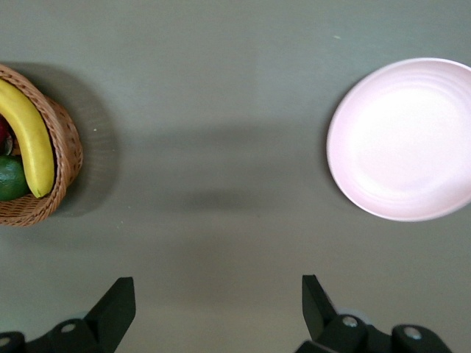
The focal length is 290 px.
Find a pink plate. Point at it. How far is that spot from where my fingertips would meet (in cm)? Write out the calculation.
Where the fingertips would meet: pixel (218, 281), depth ≈ 16.4 cm
Pink plate: pixel (405, 140), depth ≈ 36.0 cm
Ahead = object depth - fingertip depth = 36.0 - 16.4 = 19.6 cm
Right of the fingertips ≈ 22.5 cm
Down from the fingertips ≈ -10.7 cm
Total distance = sqrt(ahead^2 + right^2 + down^2) = sqrt(19.6^2 + 22.5^2 + (-10.7)^2) = 31.7 cm
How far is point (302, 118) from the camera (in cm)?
38.4
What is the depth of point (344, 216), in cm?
40.7
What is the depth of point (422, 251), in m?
0.398
